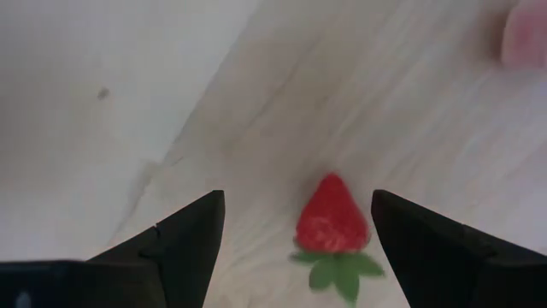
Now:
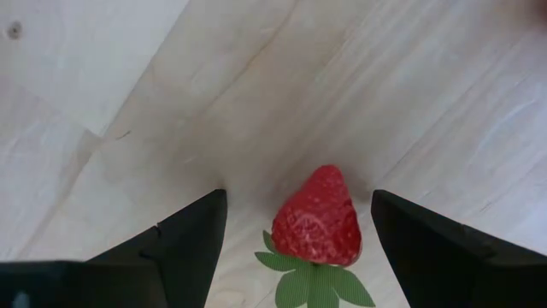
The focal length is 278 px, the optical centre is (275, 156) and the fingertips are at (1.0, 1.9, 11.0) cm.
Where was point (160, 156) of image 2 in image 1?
[203, 177]
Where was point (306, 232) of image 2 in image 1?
[319, 231]
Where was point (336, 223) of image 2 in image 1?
[341, 220]
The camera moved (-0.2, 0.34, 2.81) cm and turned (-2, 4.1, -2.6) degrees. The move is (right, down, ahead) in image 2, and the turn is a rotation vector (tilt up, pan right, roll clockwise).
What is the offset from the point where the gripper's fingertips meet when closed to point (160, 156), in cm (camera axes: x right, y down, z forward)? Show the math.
In image 1: (203, 177)
Lens distortion: small
Without the rotation = (203, 177) rotated by (2, -4.1, 2.6) degrees = (181, 164)
Disparity in x = 181 - 160 = 21 px
Pixels from centre = 181 - 275 = -94 px
Depth = (focal length * move right - pixels from centre * move ahead) / disparity = (278 * (-0.2) - (-94) * 2.81) / 21 = (-55.6 - (-264.14)) / 21 = 208.54 / 21 = 9.9 cm
Right of the camera = (x - centre x) * depth / focal length = (160 - 275) * 9.9 / 278 = -4.1 cm
Down from the camera = (y - centre y) * depth / focal length = (156 - 156) * 9.9 / 278 = 0.0 cm
From the fingertips = (right, down, depth) - fingertips = (-4.1, 0.0, 9.9) - (1.0, 1.9, 11.0) = (-5.1, -1.9, -1.1) cm
Is that point where the fingertips would close? no
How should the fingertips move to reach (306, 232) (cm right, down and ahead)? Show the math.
In image 1: (319, 231)
Lens distortion: small
Without the rotation = (319, 231) rotated by (2, -4.1, 2.6) degrees = (295, 222)
Disparity in x = 295 - 306 = -11 px
Pixels from centre = 295 - 275 = 20 px
Depth = (focal length * move right - pixels from centre * move ahead) / disparity = (278 * (-0.2) - 20 * 2.81) / (-11) = (-55.6 - 56.2) / (-11) = -111.8 / (-11) = 10.2 cm
Right of the camera = (x - centre x) * depth / focal length = (306 - 275) * 10.2 / 278 = 1.1 cm
Down from the camera = (y - centre y) * depth / focal length = (232 - 156) * 10.2 / 278 = 2.8 cm
From the fingertips = (right, down, depth) - fingertips = (1.1, 2.8, 10.2) - (1.0, 1.9, 11.0) = (0.1, 0.9, -0.8) cm
Is that point where the fingertips would close? yes
